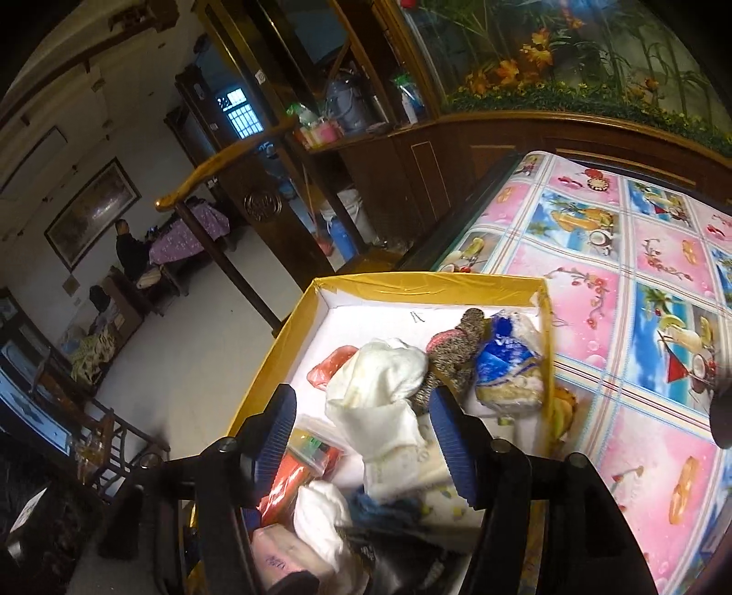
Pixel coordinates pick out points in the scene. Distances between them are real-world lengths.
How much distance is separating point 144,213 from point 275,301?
11.542ft

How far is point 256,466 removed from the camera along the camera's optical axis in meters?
0.069

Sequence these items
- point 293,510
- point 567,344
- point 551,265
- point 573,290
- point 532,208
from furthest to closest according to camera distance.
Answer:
point 532,208 > point 551,265 > point 573,290 > point 567,344 > point 293,510

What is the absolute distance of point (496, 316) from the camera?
210mm

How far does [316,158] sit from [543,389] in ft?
6.600

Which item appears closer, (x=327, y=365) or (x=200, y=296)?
(x=327, y=365)

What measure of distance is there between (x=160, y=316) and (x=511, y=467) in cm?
388.1

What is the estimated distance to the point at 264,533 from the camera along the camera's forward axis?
13.8 cm

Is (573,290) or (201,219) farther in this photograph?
(201,219)

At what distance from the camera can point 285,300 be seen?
1939 millimetres

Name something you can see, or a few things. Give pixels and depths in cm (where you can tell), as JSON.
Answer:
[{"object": "white cloth", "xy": [384, 385], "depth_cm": 15.7}, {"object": "blue-labelled bag", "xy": [508, 366], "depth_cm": 16.7}, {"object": "pink patterned cloth", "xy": [641, 284]}]

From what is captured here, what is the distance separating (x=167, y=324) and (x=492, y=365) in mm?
3393

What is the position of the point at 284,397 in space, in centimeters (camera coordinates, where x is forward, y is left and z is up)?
(10.3, 3.0, -3.2)

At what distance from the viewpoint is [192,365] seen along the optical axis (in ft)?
6.128

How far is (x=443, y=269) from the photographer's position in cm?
30.7

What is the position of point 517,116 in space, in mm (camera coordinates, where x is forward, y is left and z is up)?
(793, -635, 814)

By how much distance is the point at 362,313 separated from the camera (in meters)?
0.298

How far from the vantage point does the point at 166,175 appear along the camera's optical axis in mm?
3344
